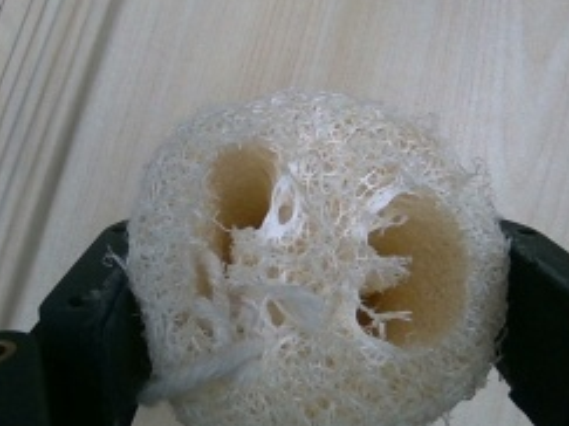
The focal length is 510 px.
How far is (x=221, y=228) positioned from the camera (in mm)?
68

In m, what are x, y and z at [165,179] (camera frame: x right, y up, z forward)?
(-0.016, 0.005, 0.068)

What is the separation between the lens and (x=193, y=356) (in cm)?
6.1

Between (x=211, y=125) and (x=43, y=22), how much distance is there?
0.404ft

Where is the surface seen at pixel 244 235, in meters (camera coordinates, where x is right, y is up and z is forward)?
(-0.005, -0.003, 0.068)

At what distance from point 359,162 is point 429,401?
33 mm

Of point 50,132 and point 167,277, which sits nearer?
point 167,277

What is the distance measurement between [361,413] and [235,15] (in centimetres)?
14.1

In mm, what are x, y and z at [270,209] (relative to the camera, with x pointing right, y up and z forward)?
(-2, 0, 70)

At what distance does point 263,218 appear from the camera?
0.076 metres

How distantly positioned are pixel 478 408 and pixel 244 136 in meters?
0.125

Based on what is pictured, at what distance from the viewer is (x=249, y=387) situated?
0.060 m

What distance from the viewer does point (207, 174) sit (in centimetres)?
6.8

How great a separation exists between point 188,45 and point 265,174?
0.108 meters

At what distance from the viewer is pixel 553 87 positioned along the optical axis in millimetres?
172

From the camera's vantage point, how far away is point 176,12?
16.6 cm

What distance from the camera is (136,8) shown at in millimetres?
165

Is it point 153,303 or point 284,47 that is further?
point 284,47

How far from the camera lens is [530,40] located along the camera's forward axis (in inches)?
6.85

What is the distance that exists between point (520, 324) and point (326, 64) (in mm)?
113

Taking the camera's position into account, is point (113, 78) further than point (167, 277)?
Yes
